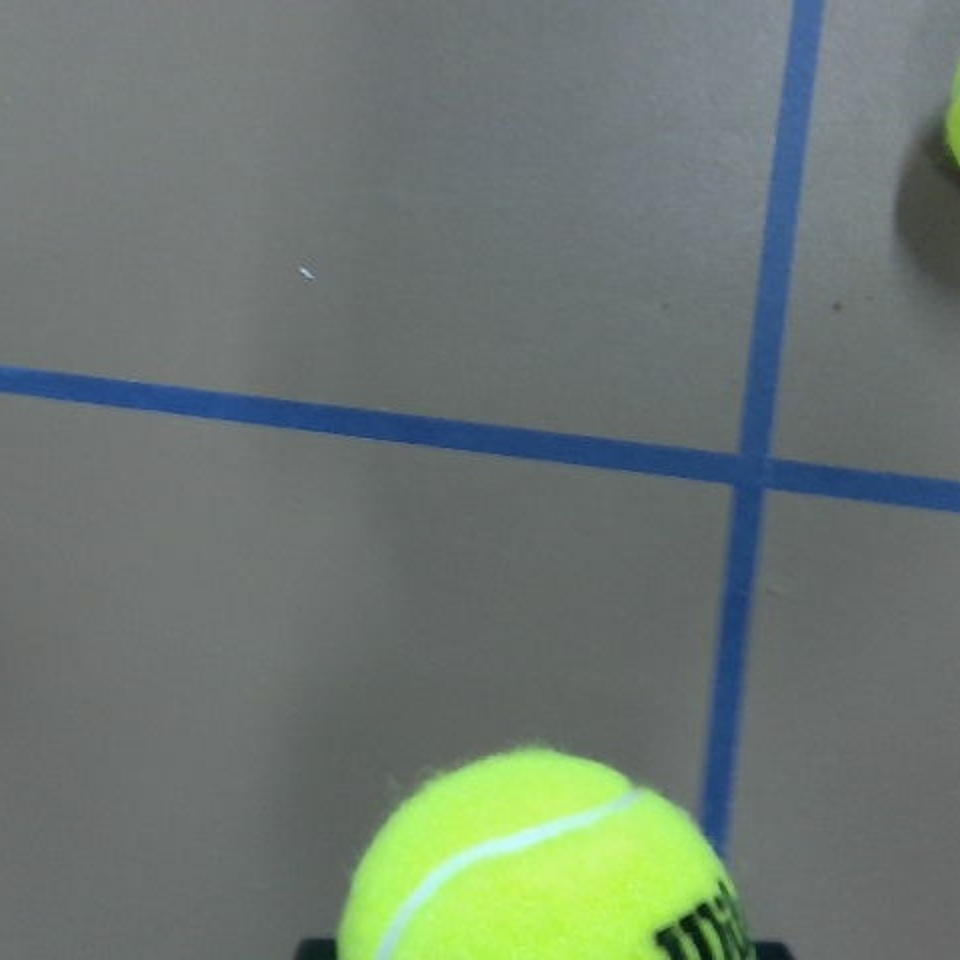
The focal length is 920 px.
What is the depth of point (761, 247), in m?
0.30
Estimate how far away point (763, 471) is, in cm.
30.1
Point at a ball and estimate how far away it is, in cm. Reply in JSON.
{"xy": [527, 855], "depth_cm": 12.7}
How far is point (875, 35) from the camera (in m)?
0.30
